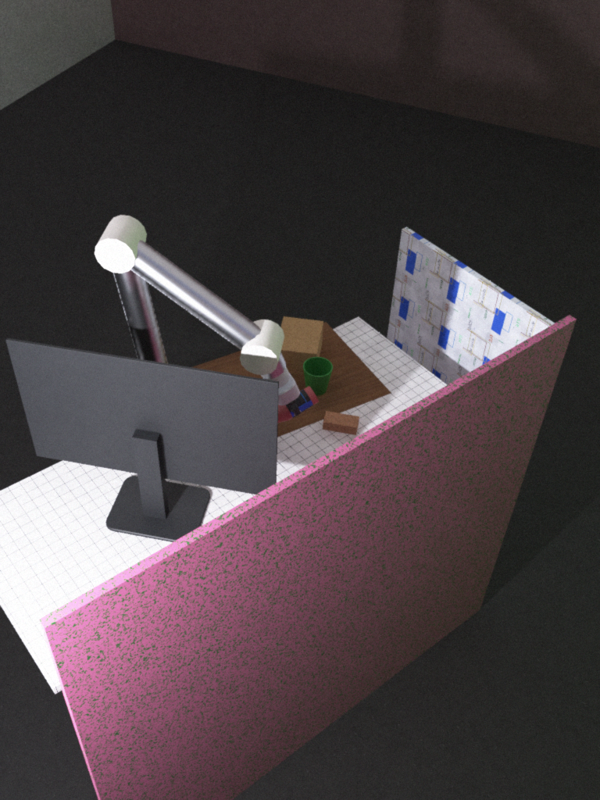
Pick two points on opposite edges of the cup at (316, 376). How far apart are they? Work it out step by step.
Physical size ≈ 6.7 cm
Endpoints: (305, 376), (330, 376)
Size in the image = 330 − 305 = 25 px
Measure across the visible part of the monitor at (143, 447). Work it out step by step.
Physical size ≈ 56.9 cm
Endpoints: (30, 430), (276, 469)
Size in the image = √((276 − 30)² + (469 − 430)²) = 249 px
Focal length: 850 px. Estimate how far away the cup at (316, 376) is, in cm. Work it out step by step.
Distance from the camera = focal length × physical size / size in the image = 850 × 6.7 / 25 = 227.8 cm
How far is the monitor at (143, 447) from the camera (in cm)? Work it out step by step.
Distance from the camera = focal length × physical size / size in the image = 850 × 56.9 / 249 = 194.2 cm
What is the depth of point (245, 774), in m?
2.27
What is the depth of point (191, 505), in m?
2.04
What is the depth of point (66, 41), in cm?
558.1
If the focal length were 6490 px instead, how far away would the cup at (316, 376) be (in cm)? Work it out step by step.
Distance from the camera = focal length × physical size / size in the image = 6490 × 6.7 / 25 = 1739.3 cm
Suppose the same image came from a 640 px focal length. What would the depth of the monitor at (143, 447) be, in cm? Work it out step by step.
Distance from the camera = focal length × physical size / size in the image = 640 × 56.9 / 249 = 146.2 cm
